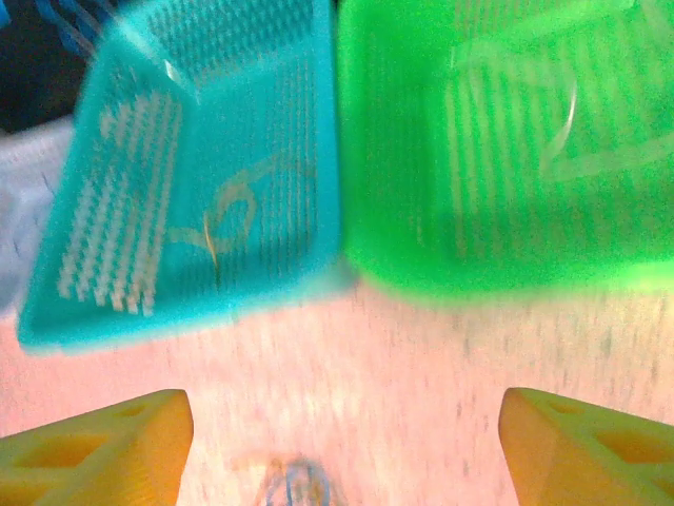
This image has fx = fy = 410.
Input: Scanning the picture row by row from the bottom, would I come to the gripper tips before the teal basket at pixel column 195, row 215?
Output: Yes
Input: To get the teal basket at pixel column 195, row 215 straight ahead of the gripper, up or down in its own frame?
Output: Down
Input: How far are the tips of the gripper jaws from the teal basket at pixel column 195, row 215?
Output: About 35.4 cm
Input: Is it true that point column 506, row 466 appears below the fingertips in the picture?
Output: Yes
